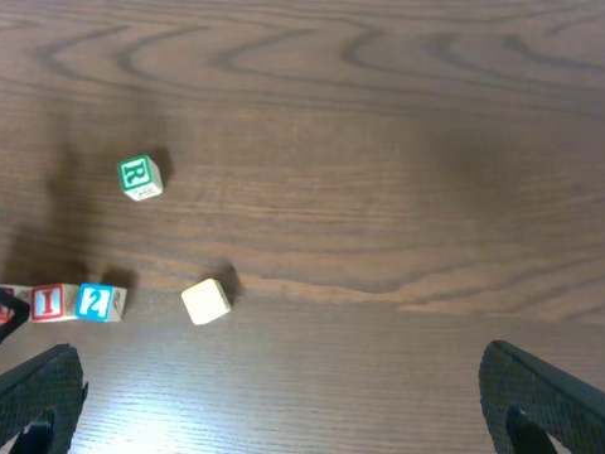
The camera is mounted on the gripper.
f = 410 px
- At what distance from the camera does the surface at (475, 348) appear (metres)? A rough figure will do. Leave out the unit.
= 0.37
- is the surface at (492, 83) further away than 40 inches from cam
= No.
